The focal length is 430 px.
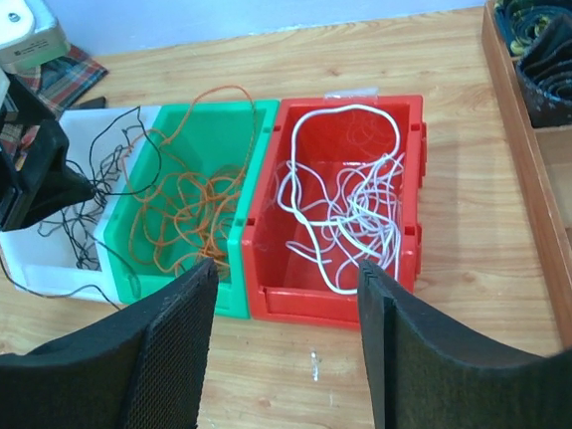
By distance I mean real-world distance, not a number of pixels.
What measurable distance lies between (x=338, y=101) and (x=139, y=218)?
0.196 metres

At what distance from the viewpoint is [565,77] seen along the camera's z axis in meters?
0.349

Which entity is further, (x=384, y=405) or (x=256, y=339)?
(x=256, y=339)

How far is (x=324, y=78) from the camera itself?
487 mm

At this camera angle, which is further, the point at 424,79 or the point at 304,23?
the point at 304,23

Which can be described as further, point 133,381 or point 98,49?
point 98,49

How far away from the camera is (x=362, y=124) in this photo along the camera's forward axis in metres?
0.362

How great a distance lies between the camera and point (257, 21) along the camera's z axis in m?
0.550

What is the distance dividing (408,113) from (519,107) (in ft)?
0.297

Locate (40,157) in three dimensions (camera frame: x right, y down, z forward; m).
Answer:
(-0.167, -0.039, 0.299)

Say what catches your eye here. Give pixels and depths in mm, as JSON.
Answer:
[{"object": "red bin", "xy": [305, 301], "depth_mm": 310}, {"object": "green bin", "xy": [217, 127], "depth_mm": 406}, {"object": "wooden tray", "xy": [535, 198], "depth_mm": 314}]

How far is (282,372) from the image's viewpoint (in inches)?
13.03

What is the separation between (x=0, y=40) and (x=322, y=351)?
29.2 centimetres

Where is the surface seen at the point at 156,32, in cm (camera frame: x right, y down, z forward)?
(-17.7, -25.1, 59.4)

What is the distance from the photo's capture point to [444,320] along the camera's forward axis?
0.091m

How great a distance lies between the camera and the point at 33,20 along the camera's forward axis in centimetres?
25.5

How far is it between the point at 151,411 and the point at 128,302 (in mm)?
301

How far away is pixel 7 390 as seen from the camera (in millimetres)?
49
